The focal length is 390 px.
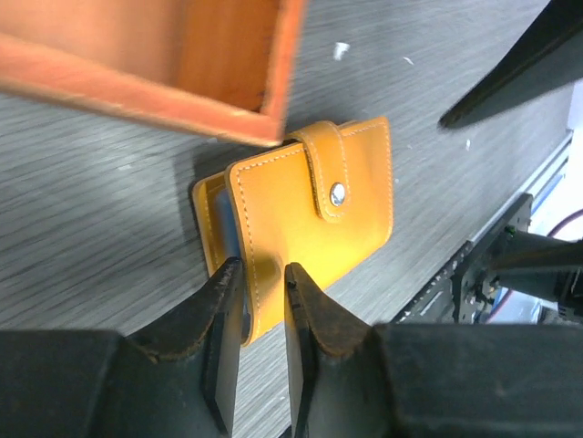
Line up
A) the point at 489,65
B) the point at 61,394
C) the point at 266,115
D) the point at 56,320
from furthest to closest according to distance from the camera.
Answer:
the point at 489,65
the point at 56,320
the point at 266,115
the point at 61,394

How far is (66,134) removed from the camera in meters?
0.107

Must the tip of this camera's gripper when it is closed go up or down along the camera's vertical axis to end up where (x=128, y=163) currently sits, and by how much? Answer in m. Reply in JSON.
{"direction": "up", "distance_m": 0.036}

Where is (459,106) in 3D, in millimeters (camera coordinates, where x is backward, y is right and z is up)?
(-180, 75, 50)

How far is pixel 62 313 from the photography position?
0.384ft

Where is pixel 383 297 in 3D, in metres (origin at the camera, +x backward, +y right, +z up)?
(-0.276, 0.063, -0.054)

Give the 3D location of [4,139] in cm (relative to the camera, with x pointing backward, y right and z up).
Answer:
(-9.6, -7.4, 2.1)

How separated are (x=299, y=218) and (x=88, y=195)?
7.6 cm

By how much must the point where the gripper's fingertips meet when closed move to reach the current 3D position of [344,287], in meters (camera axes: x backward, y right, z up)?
(-0.087, 0.043, -0.022)

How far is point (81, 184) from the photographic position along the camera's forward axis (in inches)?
4.45

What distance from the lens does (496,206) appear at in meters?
0.424

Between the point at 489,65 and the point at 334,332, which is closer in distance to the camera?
the point at 334,332

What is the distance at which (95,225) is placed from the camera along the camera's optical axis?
4.68 inches

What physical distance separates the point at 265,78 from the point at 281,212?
0.060 m

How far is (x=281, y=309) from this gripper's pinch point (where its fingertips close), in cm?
2.1

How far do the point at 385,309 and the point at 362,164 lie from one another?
14.2 centimetres

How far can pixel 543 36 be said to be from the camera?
5.66 inches

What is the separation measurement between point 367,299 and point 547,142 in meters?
0.406

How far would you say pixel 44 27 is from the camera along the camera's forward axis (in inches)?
3.72

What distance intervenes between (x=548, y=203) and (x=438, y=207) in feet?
1.307

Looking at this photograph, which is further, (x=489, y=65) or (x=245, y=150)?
(x=489, y=65)

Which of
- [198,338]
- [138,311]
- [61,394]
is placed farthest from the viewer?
[138,311]

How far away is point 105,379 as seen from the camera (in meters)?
0.032

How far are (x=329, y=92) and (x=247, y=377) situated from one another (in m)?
0.141

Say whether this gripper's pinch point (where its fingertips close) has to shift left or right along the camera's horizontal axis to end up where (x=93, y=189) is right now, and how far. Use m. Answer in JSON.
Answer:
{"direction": "left", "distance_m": 0.049}

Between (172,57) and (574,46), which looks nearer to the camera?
(172,57)

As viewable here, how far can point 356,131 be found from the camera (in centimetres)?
17.2
